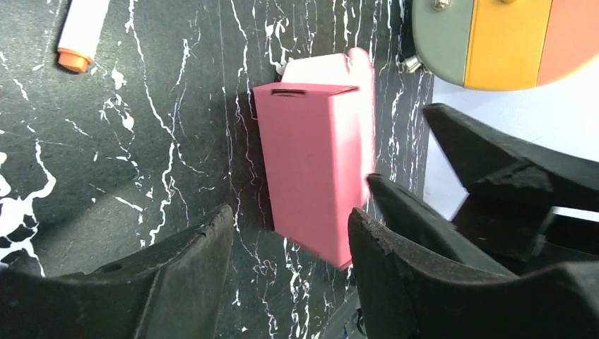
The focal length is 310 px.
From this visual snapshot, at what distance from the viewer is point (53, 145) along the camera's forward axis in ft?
0.444

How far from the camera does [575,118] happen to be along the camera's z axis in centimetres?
56.4

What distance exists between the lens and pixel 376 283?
0.098m

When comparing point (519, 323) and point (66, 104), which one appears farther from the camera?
point (66, 104)

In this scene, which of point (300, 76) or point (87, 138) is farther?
point (300, 76)

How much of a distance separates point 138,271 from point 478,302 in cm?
6.8

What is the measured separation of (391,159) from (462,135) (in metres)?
0.343

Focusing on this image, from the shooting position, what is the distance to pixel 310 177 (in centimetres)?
21.3

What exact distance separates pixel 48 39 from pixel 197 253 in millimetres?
116

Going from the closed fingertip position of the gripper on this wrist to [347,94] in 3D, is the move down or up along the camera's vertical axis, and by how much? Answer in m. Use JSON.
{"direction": "up", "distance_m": 0.065}

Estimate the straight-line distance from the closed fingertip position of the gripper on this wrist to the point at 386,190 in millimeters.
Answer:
51

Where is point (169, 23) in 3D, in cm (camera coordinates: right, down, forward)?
(-7.0, -8.4, 17.0)

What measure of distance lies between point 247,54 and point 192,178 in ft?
0.318

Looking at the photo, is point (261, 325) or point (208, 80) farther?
point (261, 325)

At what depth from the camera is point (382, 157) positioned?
474 millimetres

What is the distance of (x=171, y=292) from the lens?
74mm

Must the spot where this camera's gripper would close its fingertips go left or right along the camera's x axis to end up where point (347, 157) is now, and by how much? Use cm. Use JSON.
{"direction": "right", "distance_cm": 3.7}

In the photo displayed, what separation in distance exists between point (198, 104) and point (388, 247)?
0.150 metres

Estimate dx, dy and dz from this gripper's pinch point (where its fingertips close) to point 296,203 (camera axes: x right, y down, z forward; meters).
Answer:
(0.004, 0.006, 0.084)

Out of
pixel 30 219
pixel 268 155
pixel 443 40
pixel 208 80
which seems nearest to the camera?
pixel 30 219

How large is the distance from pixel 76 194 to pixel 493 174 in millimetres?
225

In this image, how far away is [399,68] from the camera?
0.478 meters

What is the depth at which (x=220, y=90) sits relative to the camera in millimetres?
206

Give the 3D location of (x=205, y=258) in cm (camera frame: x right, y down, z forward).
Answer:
(-2.9, 2.9, 10.2)

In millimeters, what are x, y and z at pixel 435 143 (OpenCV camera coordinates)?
(327, -68, 703)

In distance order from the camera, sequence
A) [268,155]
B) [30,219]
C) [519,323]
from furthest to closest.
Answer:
1. [268,155]
2. [30,219]
3. [519,323]

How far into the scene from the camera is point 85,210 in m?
0.150
